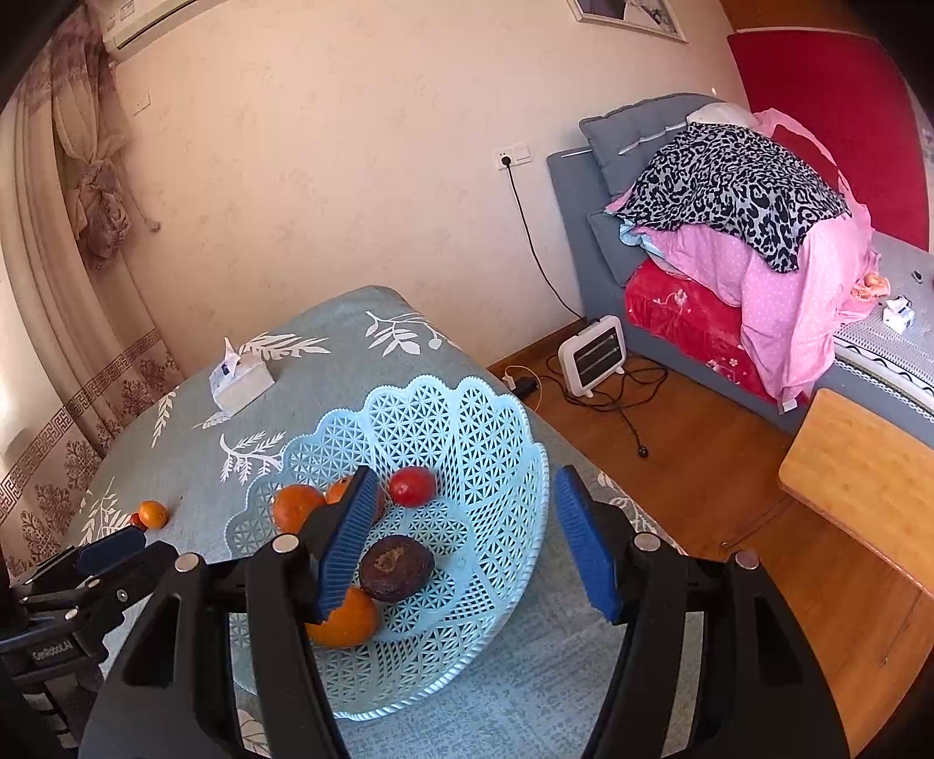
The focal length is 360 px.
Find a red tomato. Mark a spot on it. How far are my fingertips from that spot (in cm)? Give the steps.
Where the fingertips would meet: pixel (466, 482), depth: about 12.9 cm
Red tomato: pixel (413, 486), depth: about 21.7 cm
Ahead = object depth - fingertip depth = 21.7 - 12.9 = 8.8 cm
Right of the fingertips: about -3.2 cm
Down from the fingertips: about 2.8 cm
Total distance = sqrt(ahead^2 + right^2 + down^2) = sqrt(8.8^2 + (-3.2)^2 + 2.8^2) = 9.8 cm
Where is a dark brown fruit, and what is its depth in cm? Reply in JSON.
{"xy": [397, 565], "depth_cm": 16.4}
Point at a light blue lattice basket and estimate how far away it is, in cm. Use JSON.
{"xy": [481, 528], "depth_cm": 19.2}
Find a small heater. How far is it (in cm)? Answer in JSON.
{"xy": [595, 354], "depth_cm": 134.5}
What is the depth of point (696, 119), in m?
1.169
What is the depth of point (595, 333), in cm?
132.0
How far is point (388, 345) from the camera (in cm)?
44.9
